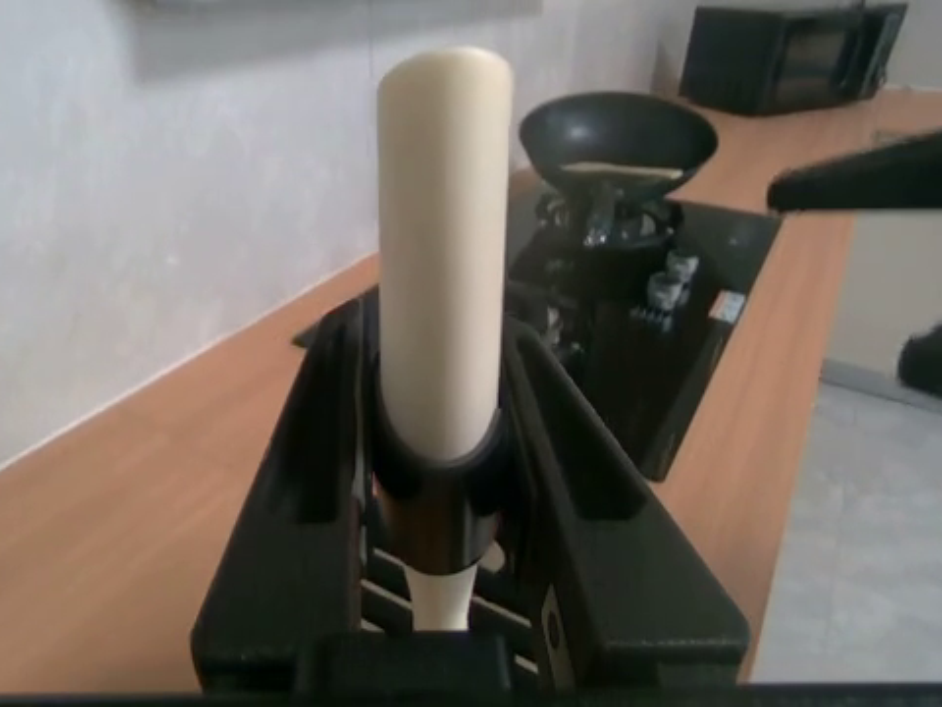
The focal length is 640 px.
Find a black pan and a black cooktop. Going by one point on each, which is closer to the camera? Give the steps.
Black pan: pixel (607, 128), depth ≈ 100.5 cm
Black cooktop: pixel (628, 293), depth ≈ 74.5 cm
Compare the depths: 74.5 < 100.5
Answer: black cooktop
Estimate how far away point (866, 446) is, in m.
1.547
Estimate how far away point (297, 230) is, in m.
0.772
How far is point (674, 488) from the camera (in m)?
0.492
